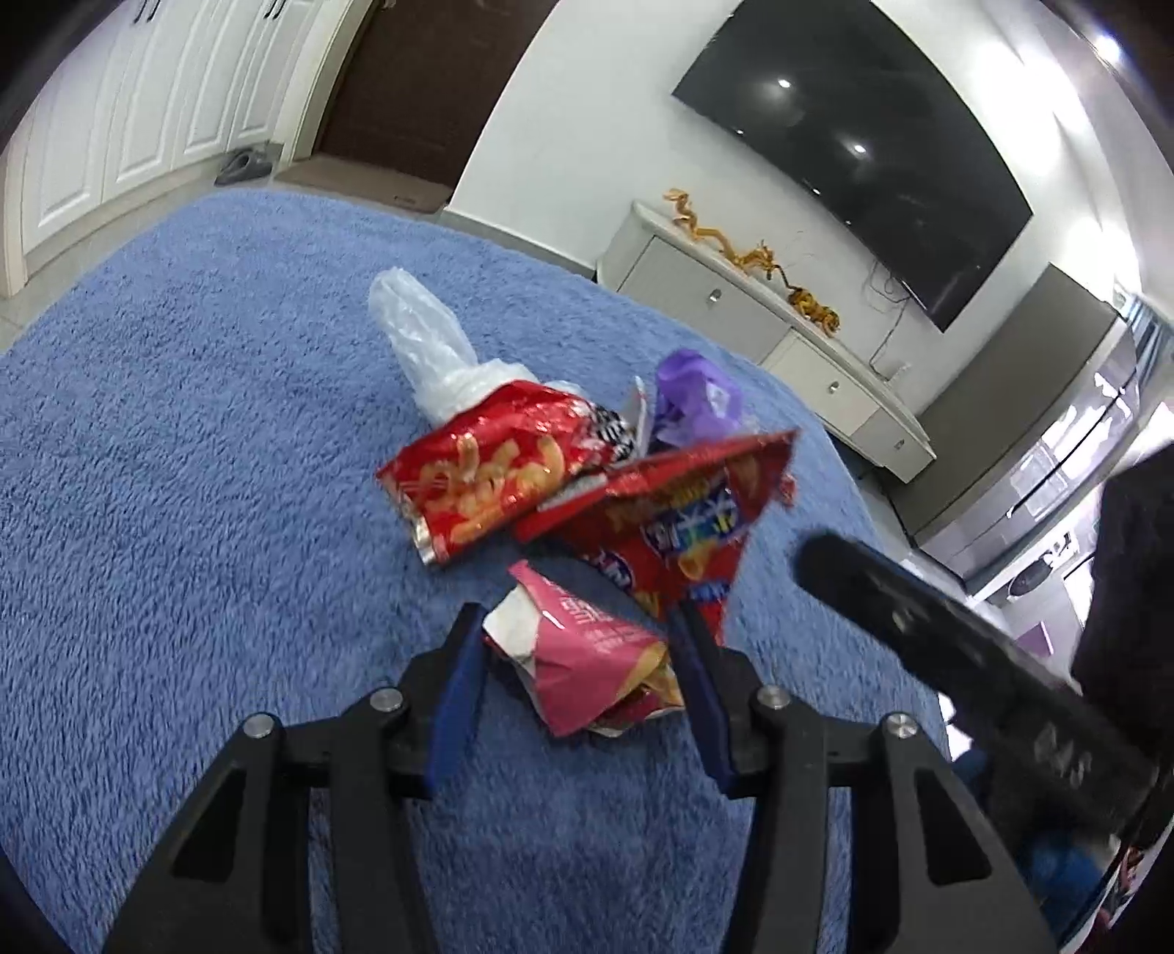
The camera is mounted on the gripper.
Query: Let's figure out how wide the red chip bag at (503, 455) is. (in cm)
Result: 3.5 centimetres.
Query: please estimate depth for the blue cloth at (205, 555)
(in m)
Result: 0.094 metres.
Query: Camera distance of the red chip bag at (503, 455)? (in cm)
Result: 13.1 centimetres.
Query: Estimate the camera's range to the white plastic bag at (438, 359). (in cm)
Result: 14.4 centimetres.
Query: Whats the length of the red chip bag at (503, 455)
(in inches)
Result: 2.7 inches.
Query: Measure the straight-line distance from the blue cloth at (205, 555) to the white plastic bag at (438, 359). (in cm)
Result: 9.9 centimetres.
